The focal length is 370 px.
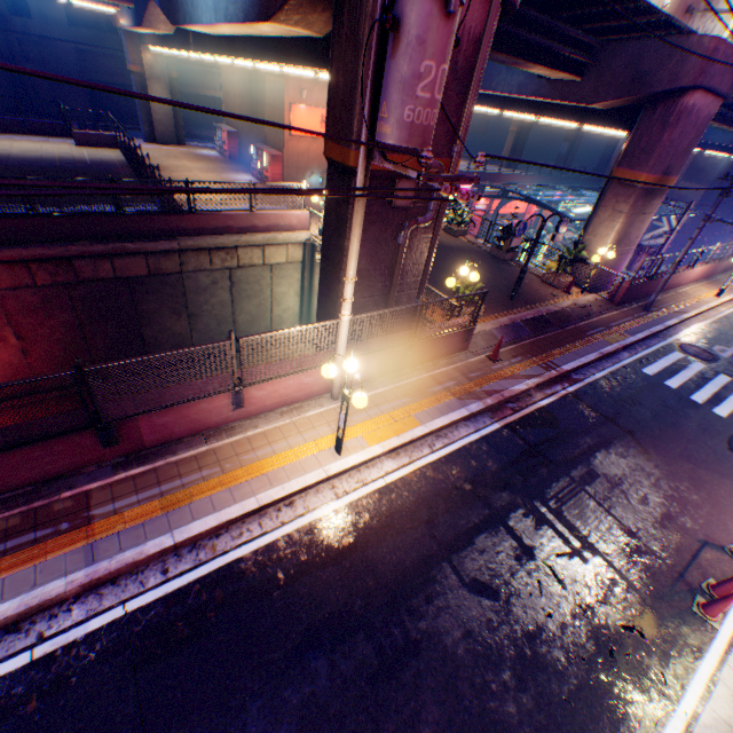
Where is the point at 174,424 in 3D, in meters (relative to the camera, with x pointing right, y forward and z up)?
(-3.71, 7.09, -1.12)

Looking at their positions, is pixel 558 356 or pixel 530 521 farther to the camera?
pixel 558 356

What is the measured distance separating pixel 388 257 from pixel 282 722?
9.07 meters

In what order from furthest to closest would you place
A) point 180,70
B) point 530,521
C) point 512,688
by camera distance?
point 180,70 → point 530,521 → point 512,688

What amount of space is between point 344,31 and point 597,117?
15.2 meters

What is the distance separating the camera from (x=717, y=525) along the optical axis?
26.0 ft

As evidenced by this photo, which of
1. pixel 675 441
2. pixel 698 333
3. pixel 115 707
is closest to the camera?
pixel 115 707

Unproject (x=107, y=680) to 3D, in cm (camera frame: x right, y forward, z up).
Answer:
(-325, 459, -394)

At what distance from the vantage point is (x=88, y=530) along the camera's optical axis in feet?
18.9

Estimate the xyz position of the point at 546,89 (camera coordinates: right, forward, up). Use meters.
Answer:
(8.15, 16.56, 12.50)

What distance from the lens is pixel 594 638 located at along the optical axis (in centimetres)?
580

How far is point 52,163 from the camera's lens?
2127 cm

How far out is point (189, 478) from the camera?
675 cm

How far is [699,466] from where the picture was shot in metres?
9.33

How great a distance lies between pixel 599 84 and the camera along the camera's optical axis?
14914 mm

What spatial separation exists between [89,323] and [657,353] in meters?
22.5

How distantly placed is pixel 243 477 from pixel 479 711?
501 centimetres

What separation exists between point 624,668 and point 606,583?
128cm

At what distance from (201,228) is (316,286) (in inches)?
236

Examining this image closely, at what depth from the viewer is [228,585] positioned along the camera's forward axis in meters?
5.63

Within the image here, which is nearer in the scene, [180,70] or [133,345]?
[133,345]

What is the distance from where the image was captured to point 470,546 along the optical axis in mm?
6711

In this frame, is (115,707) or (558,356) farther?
(558,356)
